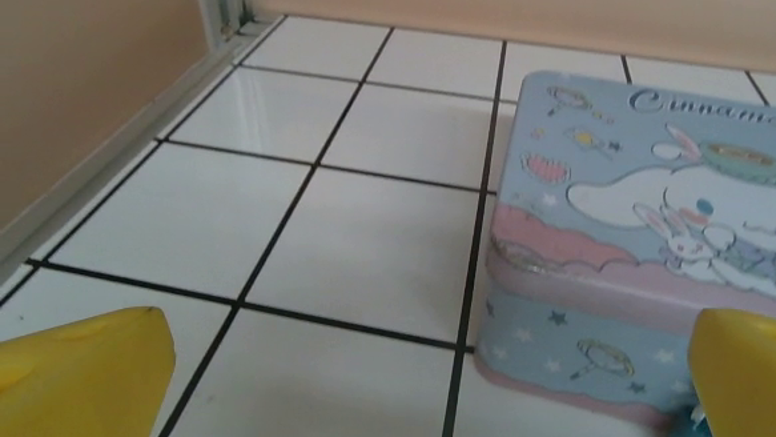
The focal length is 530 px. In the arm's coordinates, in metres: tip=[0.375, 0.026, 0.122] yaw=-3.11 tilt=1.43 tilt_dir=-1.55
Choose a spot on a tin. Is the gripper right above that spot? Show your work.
Tin: at (638, 219)
Spot straight below the gripper: below the picture
Offset right in the picture ≈ 0.074 m
Offset up in the picture ≈ 0.076 m
Picture right, in the arm's axes = (cos(yaw), sin(yaw)) = (cos(-3.11), sin(-3.11)) = (-1.000, -0.032)
Picture up, in the arm's axes = (-sin(yaw), cos(yaw)) = (0.032, -1.000)
Move = offset right × picture right + offset up × picture up = 0.074 × (-1.000, -0.032) + 0.076 × (0.032, -1.000) = (-0.072, -0.078) m
Goal = tip + move = (0.375, 0.026) + (-0.072, -0.078) = (0.303, -0.052) m
Length of the move = √((-0.072)² + (-0.078)²) = 0.106 m
Lined up (within 0.02 m)? 0.106 ≥ 0.02, so no
